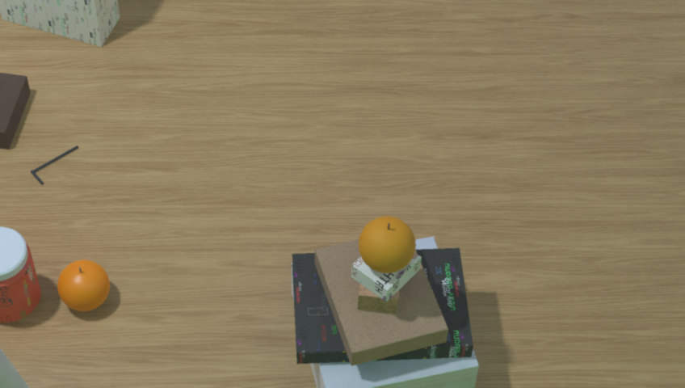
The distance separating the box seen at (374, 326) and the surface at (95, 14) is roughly 0.66 metres.
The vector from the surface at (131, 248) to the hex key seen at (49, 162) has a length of 0.18 metres.
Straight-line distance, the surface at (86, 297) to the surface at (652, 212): 0.74 metres.
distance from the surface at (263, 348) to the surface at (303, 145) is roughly 0.33 metres
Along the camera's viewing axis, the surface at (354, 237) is 1.80 metres out.
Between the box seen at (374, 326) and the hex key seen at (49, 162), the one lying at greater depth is the hex key.
